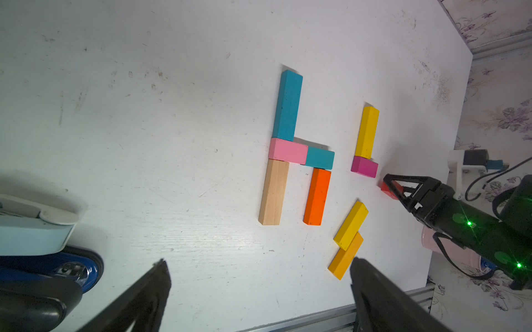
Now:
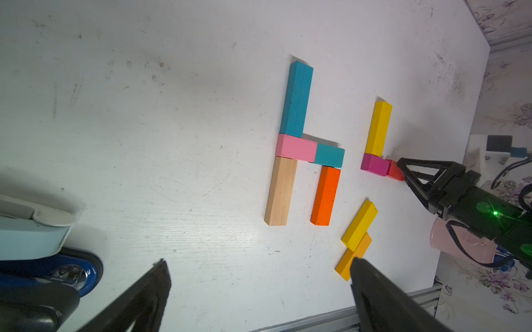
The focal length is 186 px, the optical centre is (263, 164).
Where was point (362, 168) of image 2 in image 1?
[352, 169]
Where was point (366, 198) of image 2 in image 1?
[357, 199]
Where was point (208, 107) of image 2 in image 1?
[204, 113]
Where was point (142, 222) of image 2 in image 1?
[141, 221]
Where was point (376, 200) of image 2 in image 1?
[366, 200]
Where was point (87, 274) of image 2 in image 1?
[89, 271]
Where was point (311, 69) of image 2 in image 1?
[301, 77]
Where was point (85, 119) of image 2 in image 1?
[89, 125]
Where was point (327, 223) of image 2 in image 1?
[319, 223]
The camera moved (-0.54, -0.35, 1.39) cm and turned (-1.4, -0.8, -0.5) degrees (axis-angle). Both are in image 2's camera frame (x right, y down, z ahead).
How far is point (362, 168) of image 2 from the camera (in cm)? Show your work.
Same point in image 1: (352, 169)
Lens distortion: small
With the camera's turn undone = (352, 169) rotated by (1.4, 0.8, 0.5) degrees = (355, 165)
Parallax in x = 355 − 362 = -7 px, too small to triangulate
Estimated depth ≈ 34.1 cm
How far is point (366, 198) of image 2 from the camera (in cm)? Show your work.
Same point in image 1: (357, 199)
Lens distortion: small
With the camera's turn undone = (357, 199) rotated by (1.4, 0.8, 0.5) degrees = (360, 195)
Parallax in x = 360 − 366 = -6 px, too small to triangulate
Estimated depth ≈ 36.4 cm
